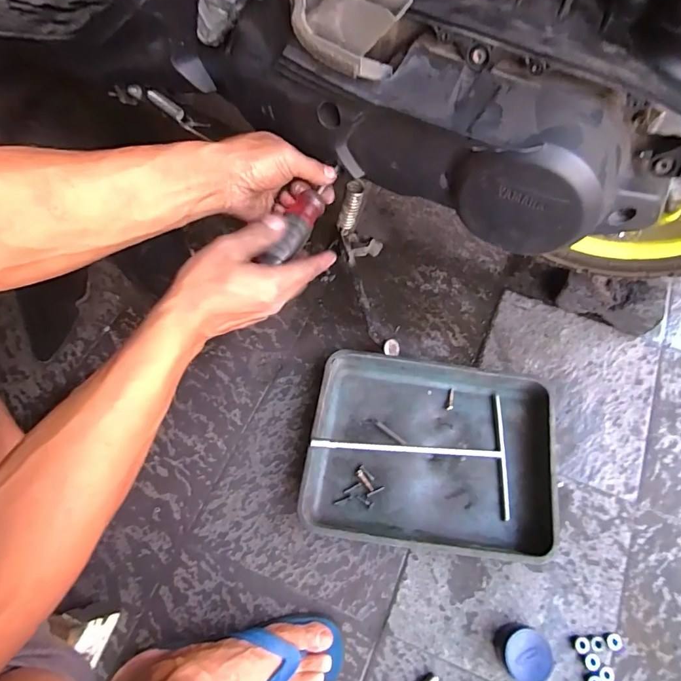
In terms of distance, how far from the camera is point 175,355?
0.35 m

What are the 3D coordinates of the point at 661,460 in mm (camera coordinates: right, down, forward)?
(504, 189, 592)

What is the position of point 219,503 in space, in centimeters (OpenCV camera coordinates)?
(-16.8, 23.7, 60.2)

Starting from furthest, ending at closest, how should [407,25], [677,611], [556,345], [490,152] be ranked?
[556,345] > [677,611] > [407,25] > [490,152]

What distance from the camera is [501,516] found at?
56.7 centimetres

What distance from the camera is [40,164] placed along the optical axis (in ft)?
1.14

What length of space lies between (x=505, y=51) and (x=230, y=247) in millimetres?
284

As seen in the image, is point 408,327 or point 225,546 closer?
point 225,546

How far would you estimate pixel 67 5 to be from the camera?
63.8cm

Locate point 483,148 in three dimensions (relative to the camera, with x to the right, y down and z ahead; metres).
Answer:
(0.125, -0.161, 0.359)

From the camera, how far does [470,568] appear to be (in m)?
0.54

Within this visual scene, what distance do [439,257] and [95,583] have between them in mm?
728

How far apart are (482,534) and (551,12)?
0.59 metres

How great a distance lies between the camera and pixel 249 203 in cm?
43.7

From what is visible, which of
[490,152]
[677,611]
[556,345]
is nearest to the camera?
[490,152]

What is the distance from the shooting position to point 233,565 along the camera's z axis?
56.1cm

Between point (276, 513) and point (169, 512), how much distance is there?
0.15m

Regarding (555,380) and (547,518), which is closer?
(547,518)

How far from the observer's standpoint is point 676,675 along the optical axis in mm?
469

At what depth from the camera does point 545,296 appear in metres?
0.73

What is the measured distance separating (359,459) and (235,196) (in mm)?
390

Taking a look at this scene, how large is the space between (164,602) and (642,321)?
2.734 ft

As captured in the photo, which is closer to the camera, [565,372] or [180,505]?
[180,505]
